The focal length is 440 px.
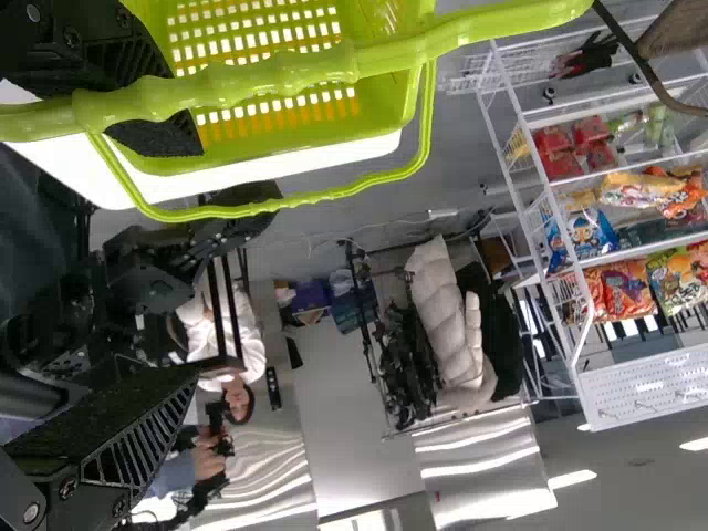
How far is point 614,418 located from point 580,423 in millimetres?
7193

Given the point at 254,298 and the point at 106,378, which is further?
the point at 254,298

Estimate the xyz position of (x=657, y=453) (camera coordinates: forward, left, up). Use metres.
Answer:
(5.175, -3.665, -2.310)

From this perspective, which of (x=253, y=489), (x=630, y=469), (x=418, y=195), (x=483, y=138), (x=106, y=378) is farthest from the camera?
(x=630, y=469)

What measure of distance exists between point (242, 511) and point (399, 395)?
1.659m

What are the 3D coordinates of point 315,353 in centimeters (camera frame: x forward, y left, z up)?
(460.2, 39.4, -97.5)

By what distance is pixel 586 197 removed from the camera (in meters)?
1.539

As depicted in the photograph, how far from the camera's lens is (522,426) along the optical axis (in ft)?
11.909

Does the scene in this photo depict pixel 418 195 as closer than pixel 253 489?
Yes

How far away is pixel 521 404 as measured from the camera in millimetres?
3518

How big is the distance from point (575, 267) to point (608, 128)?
0.609 metres

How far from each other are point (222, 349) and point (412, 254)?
6.625 ft

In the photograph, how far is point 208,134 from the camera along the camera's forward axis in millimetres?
414

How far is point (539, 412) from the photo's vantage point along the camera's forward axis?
7745 millimetres

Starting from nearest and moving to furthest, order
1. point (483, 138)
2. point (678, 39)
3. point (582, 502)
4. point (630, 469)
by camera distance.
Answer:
point (678, 39) → point (483, 138) → point (582, 502) → point (630, 469)

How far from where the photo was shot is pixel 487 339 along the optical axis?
3343mm

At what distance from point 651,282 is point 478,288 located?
1.965 metres

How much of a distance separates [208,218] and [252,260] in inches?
123.17

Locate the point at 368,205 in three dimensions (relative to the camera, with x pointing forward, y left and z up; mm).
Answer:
(2986, -108, 385)

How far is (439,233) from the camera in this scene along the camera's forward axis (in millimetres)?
3799

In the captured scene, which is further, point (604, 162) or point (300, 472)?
point (300, 472)

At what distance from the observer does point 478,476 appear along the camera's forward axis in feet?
11.722

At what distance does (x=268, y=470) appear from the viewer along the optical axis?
11.772ft
